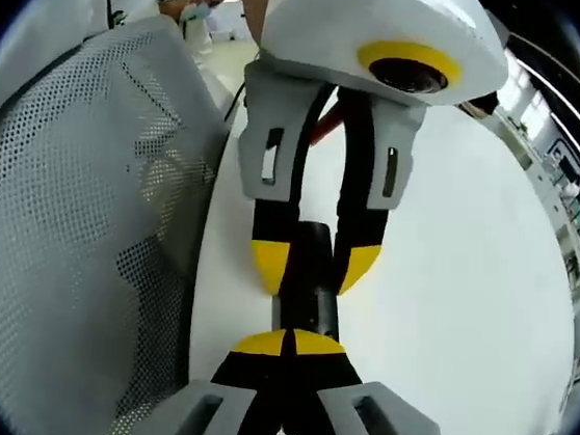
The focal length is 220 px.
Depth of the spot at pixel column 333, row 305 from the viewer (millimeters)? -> 139 mm
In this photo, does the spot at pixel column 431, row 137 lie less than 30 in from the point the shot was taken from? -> yes
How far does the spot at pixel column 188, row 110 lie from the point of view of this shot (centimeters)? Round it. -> 18 cm
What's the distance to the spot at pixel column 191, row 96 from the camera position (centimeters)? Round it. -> 18 cm
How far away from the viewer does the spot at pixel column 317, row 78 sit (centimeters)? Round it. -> 8 cm
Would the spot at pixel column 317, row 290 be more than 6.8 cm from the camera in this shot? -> yes
